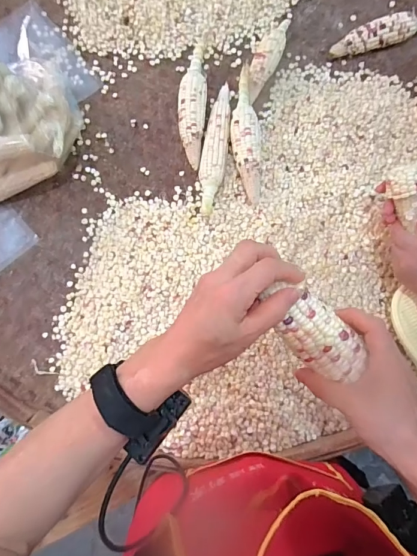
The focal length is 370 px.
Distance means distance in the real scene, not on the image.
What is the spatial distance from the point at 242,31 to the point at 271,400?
0.686 m

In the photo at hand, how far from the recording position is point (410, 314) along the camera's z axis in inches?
22.85

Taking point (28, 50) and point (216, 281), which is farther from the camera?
point (28, 50)

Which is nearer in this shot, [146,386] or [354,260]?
[146,386]

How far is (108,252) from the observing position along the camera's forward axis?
25.15 inches

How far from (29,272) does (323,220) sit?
1.688ft

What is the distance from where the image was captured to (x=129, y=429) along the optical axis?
0.924 feet

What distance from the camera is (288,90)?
2.275ft

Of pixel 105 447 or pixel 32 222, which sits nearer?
pixel 105 447

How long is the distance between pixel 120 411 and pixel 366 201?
54.2 cm

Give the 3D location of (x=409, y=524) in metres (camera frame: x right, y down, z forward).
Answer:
(0.161, 0.198, 0.297)

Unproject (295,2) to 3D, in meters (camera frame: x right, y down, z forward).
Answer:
(0.173, -0.547, 0.736)

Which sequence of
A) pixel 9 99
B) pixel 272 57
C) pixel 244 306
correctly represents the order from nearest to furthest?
pixel 244 306, pixel 9 99, pixel 272 57

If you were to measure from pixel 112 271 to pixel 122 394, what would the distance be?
1.221 feet

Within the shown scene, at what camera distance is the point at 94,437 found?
0.894 ft

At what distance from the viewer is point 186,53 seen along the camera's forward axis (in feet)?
2.317

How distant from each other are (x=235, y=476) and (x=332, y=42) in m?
0.778

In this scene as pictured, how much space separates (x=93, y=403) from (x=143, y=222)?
1.361 ft

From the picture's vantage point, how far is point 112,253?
635mm

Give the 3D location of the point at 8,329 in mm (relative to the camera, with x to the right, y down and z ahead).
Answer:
(-335, 86, 621)

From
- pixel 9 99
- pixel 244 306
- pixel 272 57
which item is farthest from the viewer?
pixel 272 57

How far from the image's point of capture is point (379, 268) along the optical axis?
2.057 ft

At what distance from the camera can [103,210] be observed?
2.196 ft
